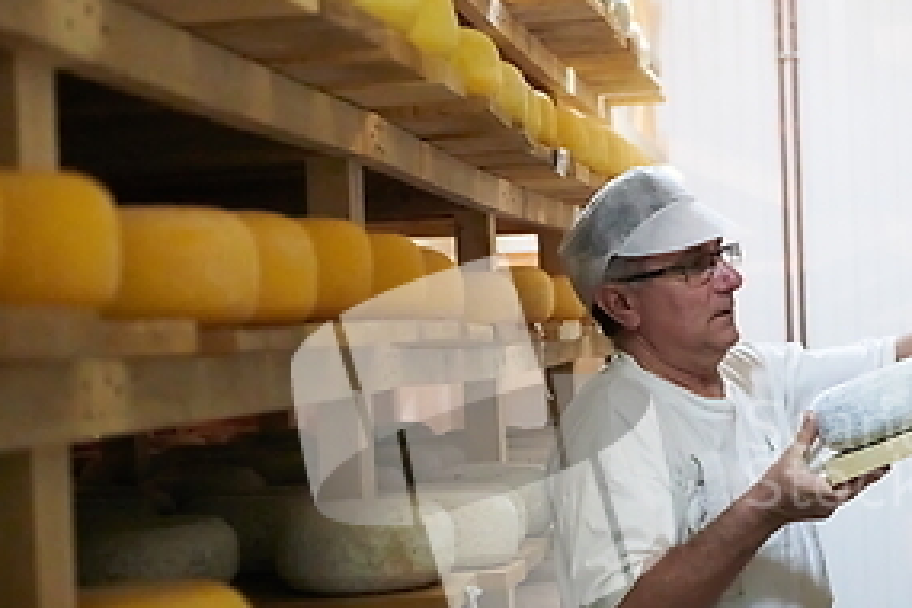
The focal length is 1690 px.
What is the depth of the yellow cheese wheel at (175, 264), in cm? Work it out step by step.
Endpoints: (121, 266), (260, 266)
Actual size ≈ 13.8 cm
Size in pixels = 260 - 121 = 139 px
Distance = focal length × actual size / size in pixels = 1690 × 13.8 / 139 = 167.8 cm
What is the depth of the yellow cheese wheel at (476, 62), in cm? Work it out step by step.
Endpoints: (476, 29), (476, 96)
Actual size ≈ 10.8 cm
Size in pixels = 96 - 29 = 67 px
Distance = focal length × actual size / size in pixels = 1690 × 10.8 / 67 = 272.4 cm
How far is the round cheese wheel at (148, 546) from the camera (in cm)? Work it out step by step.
Endpoints: (77, 551), (239, 548)
Actual size ≈ 20.6 cm
Size in pixels = √((239 - 77)² + (551 - 548)²) = 162 px
Distance = focal length × actual size / size in pixels = 1690 × 20.6 / 162 = 214.9 cm
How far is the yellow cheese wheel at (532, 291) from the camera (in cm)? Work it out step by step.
Endpoints: (527, 265), (545, 321)
Actual size ≈ 11.8 cm
Size in pixels = √((545 - 527)² + (321 - 265)²) = 59 px
Distance = focal length × actual size / size in pixels = 1690 × 11.8 / 59 = 338.0 cm
